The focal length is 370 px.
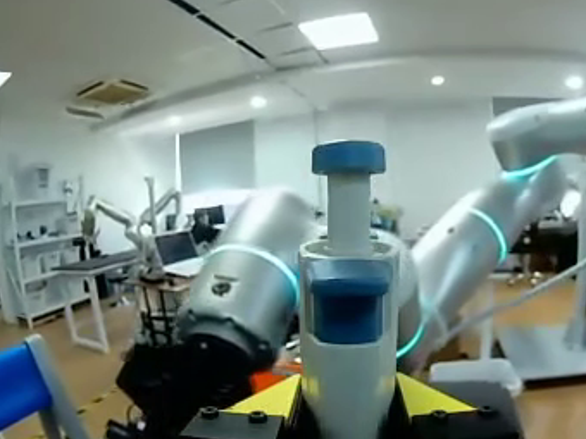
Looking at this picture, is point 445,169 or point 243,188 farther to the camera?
point 243,188

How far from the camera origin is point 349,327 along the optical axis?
8.8cm

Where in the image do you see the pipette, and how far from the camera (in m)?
[350, 381], 0.090 m

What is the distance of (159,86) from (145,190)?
8.080ft

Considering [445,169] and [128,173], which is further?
[128,173]

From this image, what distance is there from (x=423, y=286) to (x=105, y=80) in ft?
13.30

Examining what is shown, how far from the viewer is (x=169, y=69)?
351.3 centimetres

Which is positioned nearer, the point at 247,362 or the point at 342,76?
the point at 247,362

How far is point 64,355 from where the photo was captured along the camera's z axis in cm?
266.9

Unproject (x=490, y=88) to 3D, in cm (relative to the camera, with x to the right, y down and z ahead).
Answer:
(255.7, -180.4, 414.6)

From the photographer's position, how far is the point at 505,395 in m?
0.55

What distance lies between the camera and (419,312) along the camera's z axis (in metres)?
0.32

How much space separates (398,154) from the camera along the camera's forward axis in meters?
5.04

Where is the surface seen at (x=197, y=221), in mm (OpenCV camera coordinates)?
(-1526, 17, 5699)

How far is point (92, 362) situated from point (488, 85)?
532.7cm

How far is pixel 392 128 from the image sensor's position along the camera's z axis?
16.561 ft

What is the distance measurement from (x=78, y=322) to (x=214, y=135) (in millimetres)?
3777

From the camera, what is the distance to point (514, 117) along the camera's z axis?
0.46 metres
